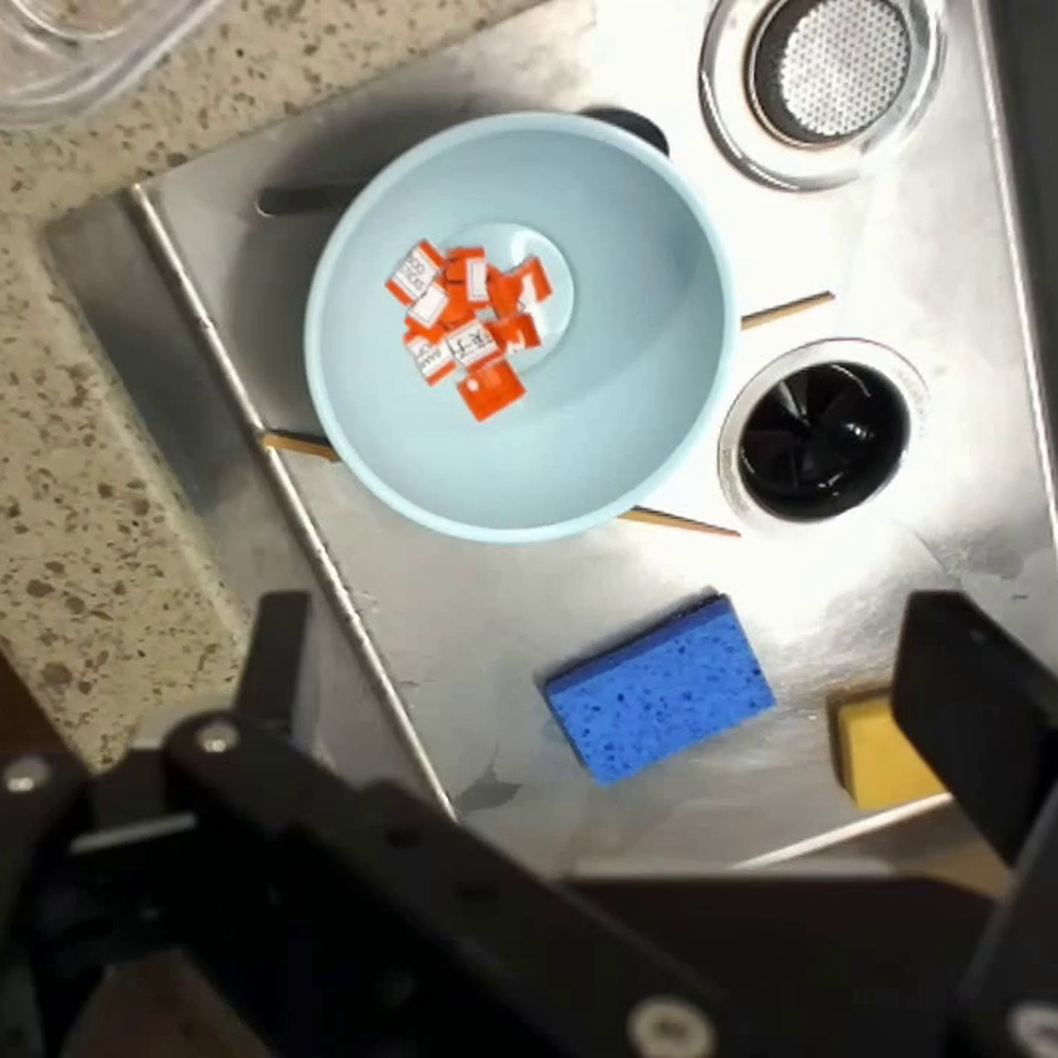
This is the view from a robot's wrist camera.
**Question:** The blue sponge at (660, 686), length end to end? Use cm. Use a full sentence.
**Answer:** At its longest, the blue sponge at (660, 686) measures roughly 11.6 cm.

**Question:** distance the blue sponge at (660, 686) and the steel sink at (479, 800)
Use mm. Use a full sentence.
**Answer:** The straight-line distance between the blue sponge at (660, 686) and the steel sink at (479, 800) is 130 mm.

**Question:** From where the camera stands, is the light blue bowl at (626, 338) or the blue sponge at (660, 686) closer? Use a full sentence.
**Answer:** Between the light blue bowl at (626, 338) and the blue sponge at (660, 686), the one that comes first in depth is the light blue bowl.

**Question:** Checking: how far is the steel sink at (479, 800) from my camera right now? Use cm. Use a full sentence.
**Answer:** Along the camera's viewing axis, the steel sink at (479, 800) is 65.0 cm out.

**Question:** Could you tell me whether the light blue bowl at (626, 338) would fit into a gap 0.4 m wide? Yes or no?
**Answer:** yes

